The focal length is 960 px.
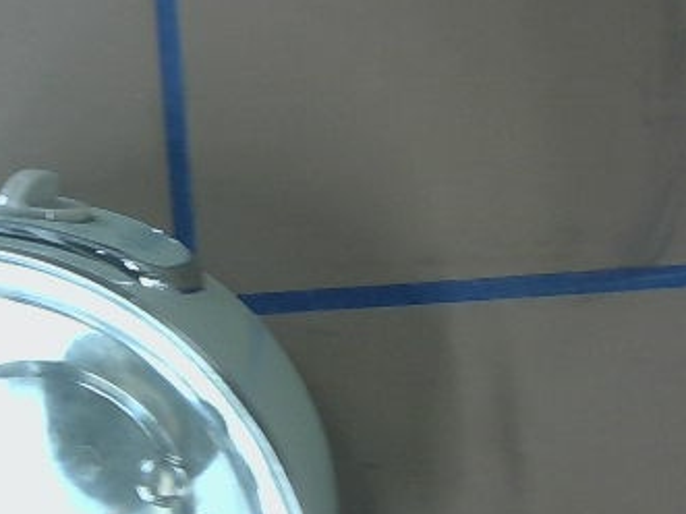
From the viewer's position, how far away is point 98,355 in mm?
364

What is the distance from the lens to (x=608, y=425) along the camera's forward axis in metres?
0.432

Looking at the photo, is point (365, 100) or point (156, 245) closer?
point (156, 245)

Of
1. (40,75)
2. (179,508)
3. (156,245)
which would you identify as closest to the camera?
(156,245)

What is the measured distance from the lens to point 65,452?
15.28 inches

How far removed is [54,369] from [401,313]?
0.152 meters

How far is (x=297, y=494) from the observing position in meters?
0.299

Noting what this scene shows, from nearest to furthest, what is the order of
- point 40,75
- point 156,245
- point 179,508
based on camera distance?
point 156,245, point 179,508, point 40,75

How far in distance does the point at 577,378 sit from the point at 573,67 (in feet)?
0.448

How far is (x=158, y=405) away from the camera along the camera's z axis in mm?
375

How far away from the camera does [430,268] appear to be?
1.405ft

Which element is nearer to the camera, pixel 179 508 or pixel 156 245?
pixel 156 245

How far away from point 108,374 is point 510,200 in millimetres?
188

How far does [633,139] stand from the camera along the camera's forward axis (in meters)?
0.425

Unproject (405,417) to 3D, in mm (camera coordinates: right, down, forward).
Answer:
(28, 72, 432)

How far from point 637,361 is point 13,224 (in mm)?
273

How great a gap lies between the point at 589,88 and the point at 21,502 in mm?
299

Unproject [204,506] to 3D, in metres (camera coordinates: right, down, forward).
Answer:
(-0.057, 0.102, 0.388)

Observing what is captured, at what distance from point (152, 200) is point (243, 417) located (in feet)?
0.530

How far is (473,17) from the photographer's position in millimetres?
422

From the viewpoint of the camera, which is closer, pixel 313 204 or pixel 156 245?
pixel 156 245

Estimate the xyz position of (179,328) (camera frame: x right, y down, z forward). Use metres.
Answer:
(-0.052, 0.023, 0.301)

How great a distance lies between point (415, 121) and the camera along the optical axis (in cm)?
42.5
